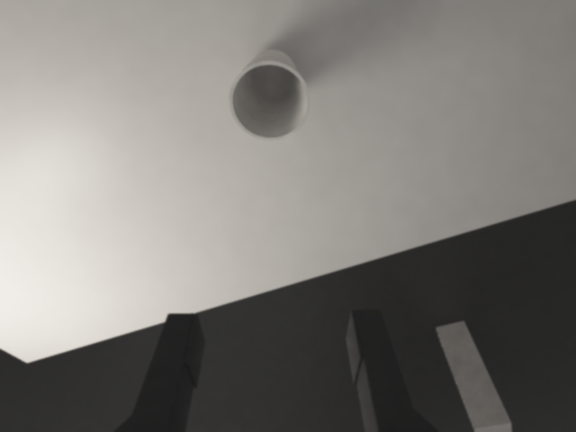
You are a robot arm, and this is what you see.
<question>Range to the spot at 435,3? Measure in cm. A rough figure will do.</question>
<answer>33 centimetres</answer>
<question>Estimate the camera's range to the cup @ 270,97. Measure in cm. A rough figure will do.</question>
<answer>38 centimetres</answer>
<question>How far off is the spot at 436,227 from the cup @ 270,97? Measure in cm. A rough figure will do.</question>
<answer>31 centimetres</answer>
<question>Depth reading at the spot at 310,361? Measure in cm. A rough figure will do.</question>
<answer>195 centimetres</answer>
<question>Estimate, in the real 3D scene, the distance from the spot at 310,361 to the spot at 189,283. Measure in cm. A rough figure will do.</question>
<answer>157 centimetres</answer>
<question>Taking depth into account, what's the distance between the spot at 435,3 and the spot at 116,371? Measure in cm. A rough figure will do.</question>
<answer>230 centimetres</answer>
